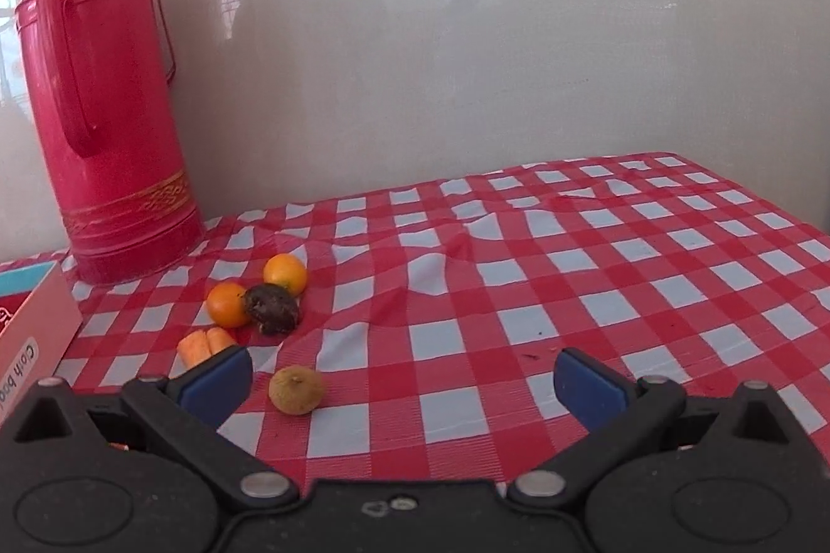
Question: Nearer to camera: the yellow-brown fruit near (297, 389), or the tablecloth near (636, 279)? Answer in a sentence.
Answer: Of the yellow-brown fruit near (297, 389) and the tablecloth, the camera is closer to the yellow-brown fruit.

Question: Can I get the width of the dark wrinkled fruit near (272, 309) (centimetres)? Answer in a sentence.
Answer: The width of the dark wrinkled fruit near (272, 309) is 3.0 cm.

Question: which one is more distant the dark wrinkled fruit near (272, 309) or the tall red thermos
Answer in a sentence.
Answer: Given the dark wrinkled fruit near (272, 309) and the tall red thermos, the farther one from the lens is the tall red thermos.

